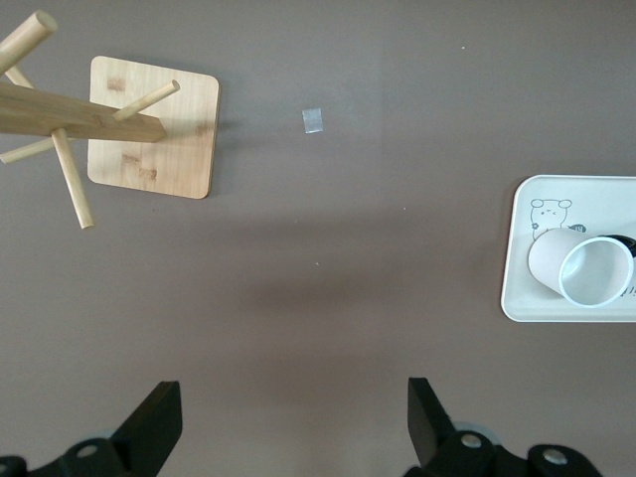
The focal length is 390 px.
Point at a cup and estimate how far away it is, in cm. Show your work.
Pixel: (588, 268)
Endpoints: (575, 304), (585, 234)
Size in pixels = sqrt((585 - 575)**2 + (304 - 234)**2) = 71 px
True size ~ 9.4 cm
Distance = focal length * true size / size in pixels = 390 * 9.4 / 71 = 51.6 cm
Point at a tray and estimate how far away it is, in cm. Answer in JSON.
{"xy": [592, 204], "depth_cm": 54.8}
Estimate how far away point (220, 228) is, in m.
0.539
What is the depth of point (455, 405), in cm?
61.3
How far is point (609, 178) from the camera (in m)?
0.538
